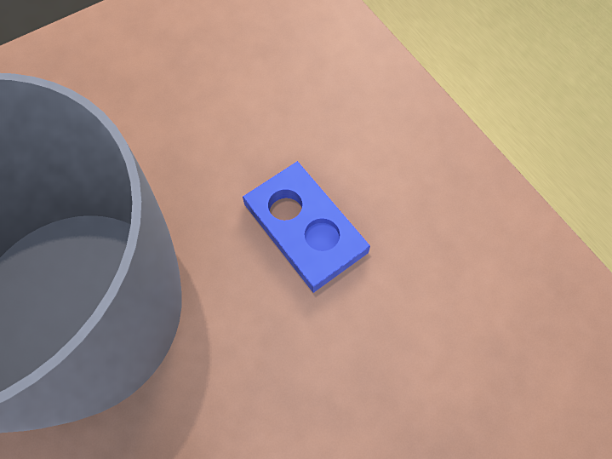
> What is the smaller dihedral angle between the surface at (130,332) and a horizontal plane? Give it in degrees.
88 degrees
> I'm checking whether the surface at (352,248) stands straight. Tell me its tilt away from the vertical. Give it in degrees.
90 degrees
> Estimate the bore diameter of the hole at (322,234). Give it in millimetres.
23mm
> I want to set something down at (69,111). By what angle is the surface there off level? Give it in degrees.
89 degrees
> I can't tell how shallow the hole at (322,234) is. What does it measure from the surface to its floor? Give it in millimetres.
7mm
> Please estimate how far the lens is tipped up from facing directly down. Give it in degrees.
24 degrees
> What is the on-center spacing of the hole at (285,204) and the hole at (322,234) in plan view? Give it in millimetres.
33mm
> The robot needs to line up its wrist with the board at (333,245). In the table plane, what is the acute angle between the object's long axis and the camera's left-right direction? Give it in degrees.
53 degrees
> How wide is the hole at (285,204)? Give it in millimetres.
23mm
